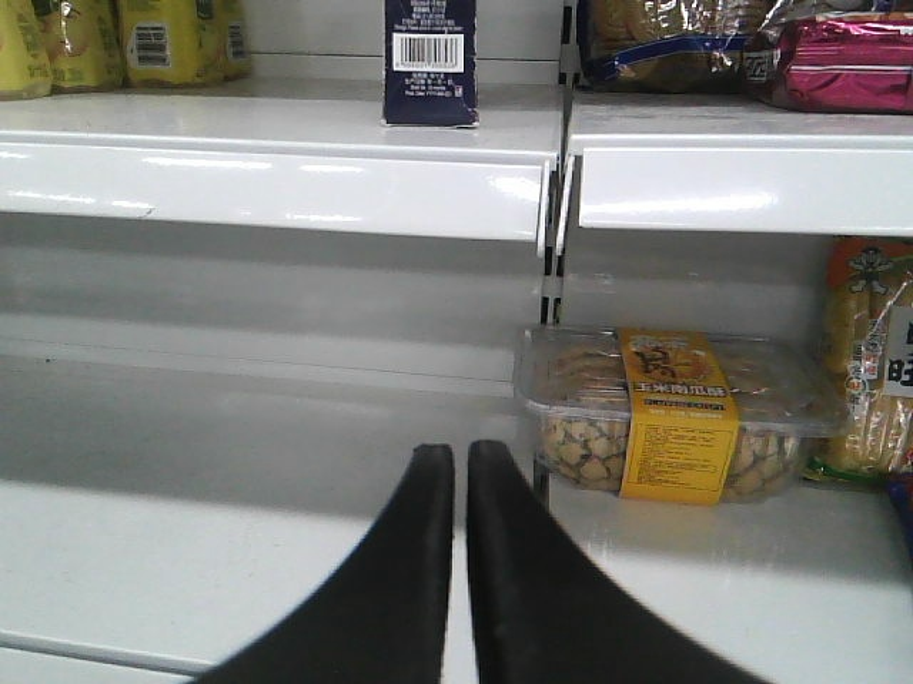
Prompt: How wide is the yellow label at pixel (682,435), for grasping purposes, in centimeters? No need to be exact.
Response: 7 centimeters

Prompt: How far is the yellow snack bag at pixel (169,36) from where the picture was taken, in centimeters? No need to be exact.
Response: 49 centimeters

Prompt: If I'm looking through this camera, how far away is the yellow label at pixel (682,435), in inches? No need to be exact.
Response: 20 inches

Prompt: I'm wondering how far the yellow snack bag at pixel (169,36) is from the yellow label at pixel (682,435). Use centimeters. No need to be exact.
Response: 45 centimeters

